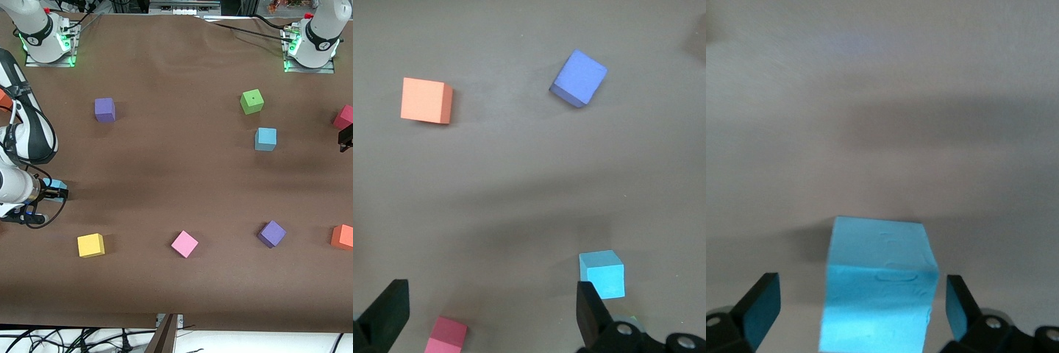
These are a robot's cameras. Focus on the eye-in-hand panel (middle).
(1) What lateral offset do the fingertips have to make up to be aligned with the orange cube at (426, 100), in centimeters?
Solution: left: 11.7 centimeters
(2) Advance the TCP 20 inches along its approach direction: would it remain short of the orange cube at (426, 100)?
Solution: no
